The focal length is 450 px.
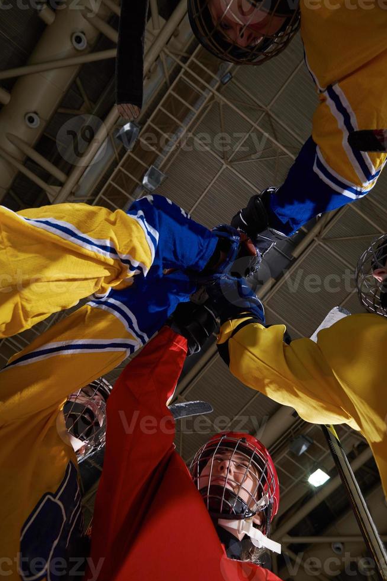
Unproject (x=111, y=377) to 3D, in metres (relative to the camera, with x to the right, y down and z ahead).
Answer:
(-1.46, 1.54, 8.02)

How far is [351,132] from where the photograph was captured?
189 cm

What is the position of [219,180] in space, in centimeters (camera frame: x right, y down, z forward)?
(42, -173, 715)

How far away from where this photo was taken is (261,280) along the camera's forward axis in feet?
24.1

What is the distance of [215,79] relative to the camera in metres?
6.71

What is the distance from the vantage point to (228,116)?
22.8 feet

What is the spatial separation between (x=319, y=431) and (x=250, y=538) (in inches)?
229

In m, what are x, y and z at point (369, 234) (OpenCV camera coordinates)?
(2.70, -0.87, 6.97)

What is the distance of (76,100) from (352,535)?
8296mm

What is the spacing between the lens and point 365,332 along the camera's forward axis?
1658mm

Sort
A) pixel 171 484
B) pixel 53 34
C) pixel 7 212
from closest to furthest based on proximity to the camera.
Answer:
pixel 7 212, pixel 171 484, pixel 53 34

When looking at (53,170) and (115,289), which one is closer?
(115,289)

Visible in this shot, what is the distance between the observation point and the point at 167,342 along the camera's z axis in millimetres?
2426

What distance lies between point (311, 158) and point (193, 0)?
3.02 feet

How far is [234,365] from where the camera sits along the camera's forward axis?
228 centimetres

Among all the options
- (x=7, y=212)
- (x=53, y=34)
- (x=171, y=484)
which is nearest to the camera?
(x=7, y=212)

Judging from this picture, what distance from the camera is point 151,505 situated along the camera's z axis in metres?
2.00

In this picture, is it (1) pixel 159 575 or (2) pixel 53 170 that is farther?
(2) pixel 53 170

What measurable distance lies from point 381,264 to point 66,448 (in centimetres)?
177

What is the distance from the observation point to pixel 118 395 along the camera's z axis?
2.27 m

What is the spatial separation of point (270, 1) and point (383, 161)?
0.84 meters

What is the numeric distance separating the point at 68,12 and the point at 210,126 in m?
2.54

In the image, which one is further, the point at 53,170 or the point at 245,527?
the point at 53,170
